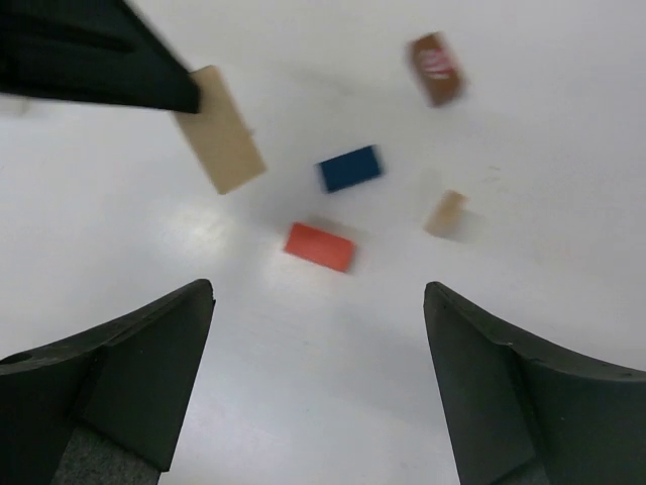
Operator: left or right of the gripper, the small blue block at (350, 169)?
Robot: Right.
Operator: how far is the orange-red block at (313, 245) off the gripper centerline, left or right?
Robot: Left by 1.2 cm.
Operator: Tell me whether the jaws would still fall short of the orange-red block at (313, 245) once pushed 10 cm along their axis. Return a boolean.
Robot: True
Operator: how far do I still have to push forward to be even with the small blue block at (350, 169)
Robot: 21.9 cm.
